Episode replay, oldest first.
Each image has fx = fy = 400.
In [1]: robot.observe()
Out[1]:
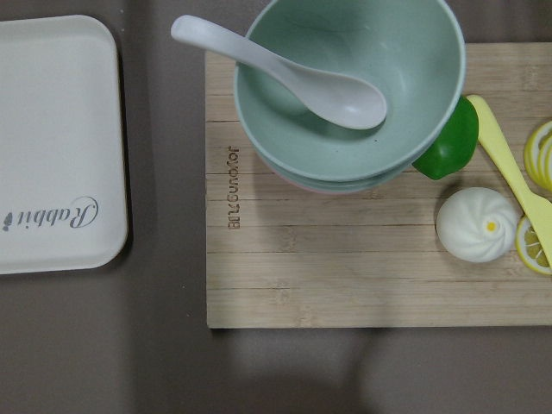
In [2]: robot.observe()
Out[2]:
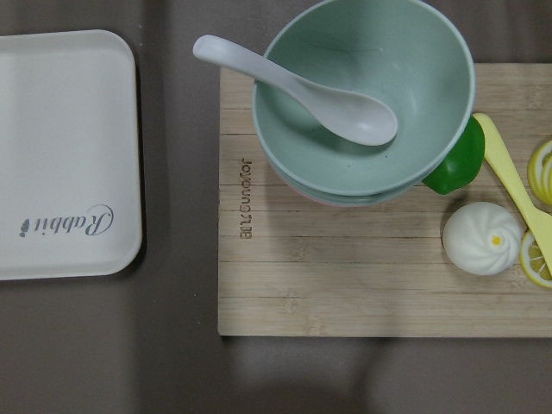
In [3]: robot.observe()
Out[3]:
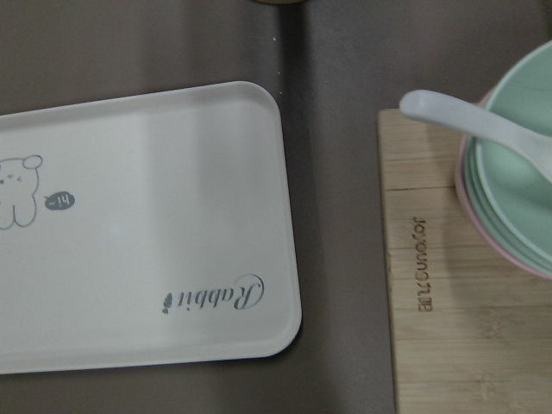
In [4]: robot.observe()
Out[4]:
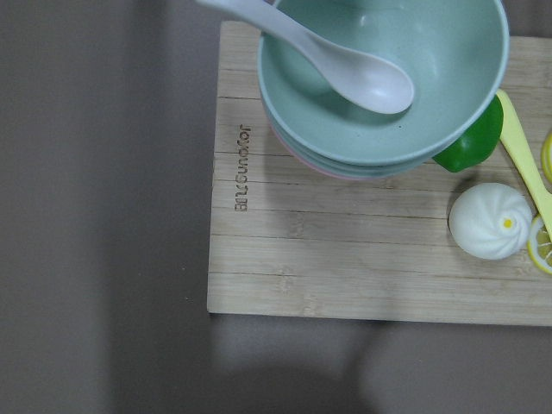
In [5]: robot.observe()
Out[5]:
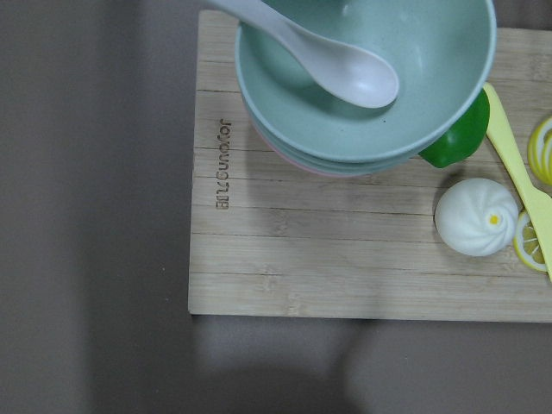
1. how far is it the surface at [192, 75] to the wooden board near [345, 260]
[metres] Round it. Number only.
0.19
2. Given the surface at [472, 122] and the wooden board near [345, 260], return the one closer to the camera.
surface at [472, 122]
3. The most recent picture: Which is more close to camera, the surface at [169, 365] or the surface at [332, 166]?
surface at [332, 166]
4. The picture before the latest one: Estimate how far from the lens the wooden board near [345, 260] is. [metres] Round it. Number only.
0.33
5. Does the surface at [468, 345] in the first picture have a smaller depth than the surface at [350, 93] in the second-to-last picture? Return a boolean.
false
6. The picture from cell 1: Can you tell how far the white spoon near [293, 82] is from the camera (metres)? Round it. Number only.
0.27
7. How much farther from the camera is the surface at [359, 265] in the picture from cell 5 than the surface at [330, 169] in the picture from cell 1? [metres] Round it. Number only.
0.06
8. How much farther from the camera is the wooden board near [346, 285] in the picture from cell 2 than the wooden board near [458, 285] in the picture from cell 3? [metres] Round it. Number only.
0.10
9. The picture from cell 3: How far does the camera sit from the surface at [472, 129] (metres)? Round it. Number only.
0.19
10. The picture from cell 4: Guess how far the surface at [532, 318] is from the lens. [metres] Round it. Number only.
0.33
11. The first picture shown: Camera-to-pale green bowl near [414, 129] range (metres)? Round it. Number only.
0.25
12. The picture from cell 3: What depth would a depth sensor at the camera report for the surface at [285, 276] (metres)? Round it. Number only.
0.28
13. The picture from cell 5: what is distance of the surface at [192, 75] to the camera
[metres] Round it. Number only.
0.32
